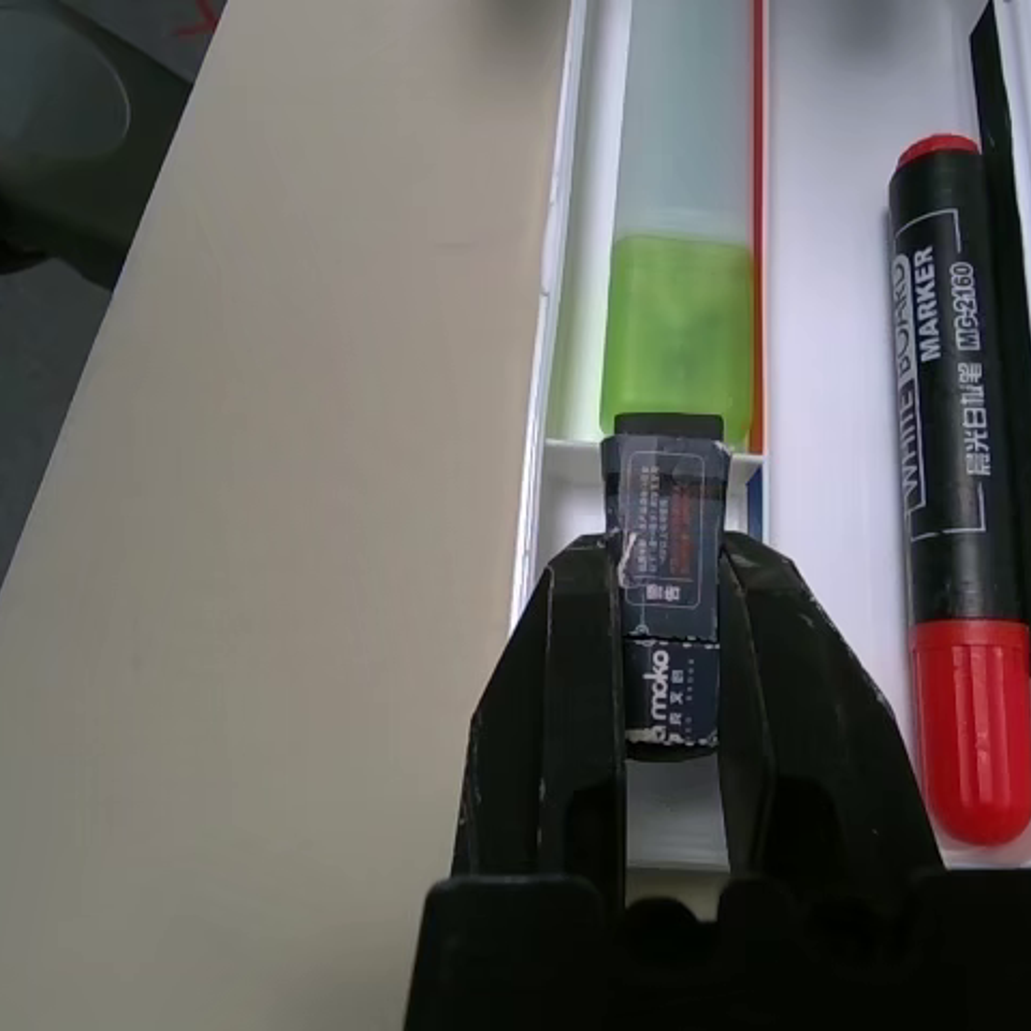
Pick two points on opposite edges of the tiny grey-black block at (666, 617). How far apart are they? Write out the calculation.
True span ≈ 4.2 cm
Edge pixels: (666, 415), (666, 752)
Span in the image = 752 - 415 = 337 px
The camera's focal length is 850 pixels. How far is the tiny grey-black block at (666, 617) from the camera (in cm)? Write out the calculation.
Depth = focal length * true span / span in the image = 850 * 4.2 / 337 = 10.6 cm
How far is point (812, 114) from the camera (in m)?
0.167
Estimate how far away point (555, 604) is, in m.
0.096
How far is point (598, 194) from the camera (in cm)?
16.2
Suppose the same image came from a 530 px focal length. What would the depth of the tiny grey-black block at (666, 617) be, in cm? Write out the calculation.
Depth = focal length * true span / span in the image = 530 * 4.2 / 337 = 6.6 cm
